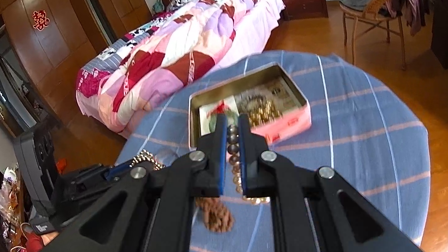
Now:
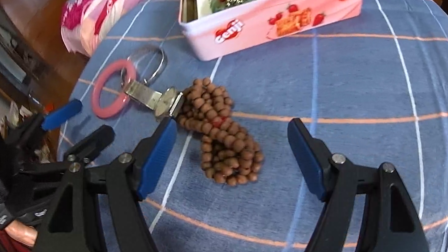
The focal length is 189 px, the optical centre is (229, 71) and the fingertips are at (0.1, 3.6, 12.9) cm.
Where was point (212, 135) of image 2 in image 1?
[209, 209]
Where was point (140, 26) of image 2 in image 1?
[160, 130]
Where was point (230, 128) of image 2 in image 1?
[217, 207]
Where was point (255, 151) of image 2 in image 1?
[230, 216]
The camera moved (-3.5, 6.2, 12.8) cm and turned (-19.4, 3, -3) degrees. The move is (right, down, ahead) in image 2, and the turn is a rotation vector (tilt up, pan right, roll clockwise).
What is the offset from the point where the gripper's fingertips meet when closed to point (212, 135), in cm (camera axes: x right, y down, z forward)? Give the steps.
Match in image 1: (209, 209)
Lens distortion: too large to triangulate
Depth by eye ~ 11.8 cm
Right of the camera = (x - centre x) * depth / focal length = (212 - 229) * 11.8 / 189 = -1.1 cm
Down from the camera = (y - centre y) * depth / focal length = (135 - 71) * 11.8 / 189 = 4.0 cm
From the fingertips = (right, down, depth) - fingertips = (-1.1, 4.0, 11.8) - (0.1, 3.6, 12.9) = (-1.2, 0.4, -1.1) cm
Between the fingers? yes
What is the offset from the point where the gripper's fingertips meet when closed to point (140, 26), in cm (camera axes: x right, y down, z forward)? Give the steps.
Match in image 1: (160, 130)
Lens distortion: too large to triangulate
Depth by eye ~ 27.2 cm
Right of the camera ~ -14.3 cm
Down from the camera ~ -7.4 cm
From the fingertips = (right, down, depth) - fingertips = (-14.3, -7.4, 27.2) - (0.1, 3.6, 12.9) = (-14.4, -11.0, 14.3) cm
Between the fingers? no
